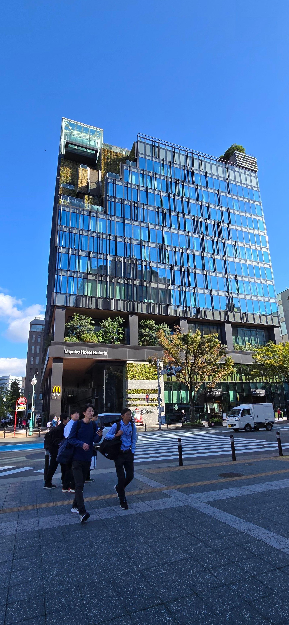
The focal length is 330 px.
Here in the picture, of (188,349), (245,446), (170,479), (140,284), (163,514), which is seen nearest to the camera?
(163,514)

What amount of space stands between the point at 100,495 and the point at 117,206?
1649 inches

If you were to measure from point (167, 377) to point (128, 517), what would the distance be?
31.9m

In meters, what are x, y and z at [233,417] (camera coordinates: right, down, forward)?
(7.23, 8.53, 26.46)

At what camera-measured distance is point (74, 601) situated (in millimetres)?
3148

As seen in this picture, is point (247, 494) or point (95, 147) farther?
point (95, 147)

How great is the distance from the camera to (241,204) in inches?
2169

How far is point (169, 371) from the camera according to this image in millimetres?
31874

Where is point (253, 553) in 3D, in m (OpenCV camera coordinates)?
(1.37, 3.02, 4.01)

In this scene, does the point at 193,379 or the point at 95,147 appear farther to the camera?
the point at 95,147

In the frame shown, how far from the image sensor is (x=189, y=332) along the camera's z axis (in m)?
34.4

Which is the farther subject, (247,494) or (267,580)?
(247,494)

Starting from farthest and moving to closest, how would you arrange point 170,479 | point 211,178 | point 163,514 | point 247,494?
point 211,178 > point 170,479 > point 247,494 > point 163,514

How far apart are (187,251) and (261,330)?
16768mm

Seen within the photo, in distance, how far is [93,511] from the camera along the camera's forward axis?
19.5 ft

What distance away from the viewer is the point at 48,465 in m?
8.31

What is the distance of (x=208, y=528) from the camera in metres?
4.86

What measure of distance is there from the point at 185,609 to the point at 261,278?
53179 millimetres

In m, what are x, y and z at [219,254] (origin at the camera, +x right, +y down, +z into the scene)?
(11.19, -8.58, 49.84)

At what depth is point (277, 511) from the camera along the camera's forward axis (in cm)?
555

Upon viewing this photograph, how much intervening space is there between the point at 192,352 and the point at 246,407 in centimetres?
800

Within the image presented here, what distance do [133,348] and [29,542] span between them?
33.6 meters

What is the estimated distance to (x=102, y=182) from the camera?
50.5m
